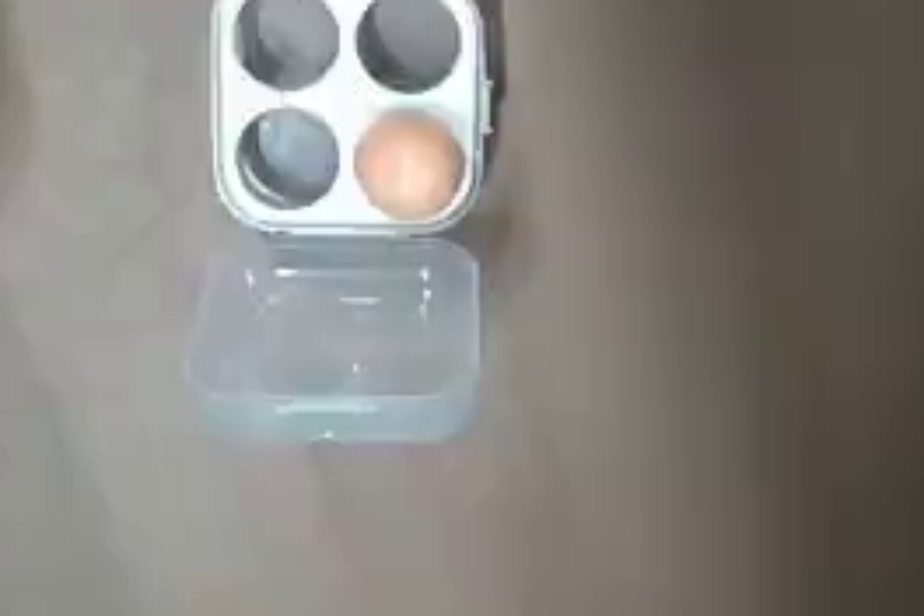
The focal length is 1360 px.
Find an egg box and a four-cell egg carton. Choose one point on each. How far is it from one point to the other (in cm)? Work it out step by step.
Egg box: pixel (330, 54), depth ≈ 53.5 cm
Four-cell egg carton: pixel (337, 334), depth ≈ 50.7 cm
Offset in the image plane ≈ 11.0 cm
Depth offset = 53.5 - 50.7 = 2.8 cm
Straight-line distance = √(offset in the image plane² + depth offset²) = √(11.0² + 2.8²) = 11.4 cm
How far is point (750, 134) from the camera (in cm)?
56.9
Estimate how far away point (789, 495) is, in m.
0.609
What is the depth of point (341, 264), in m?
0.562
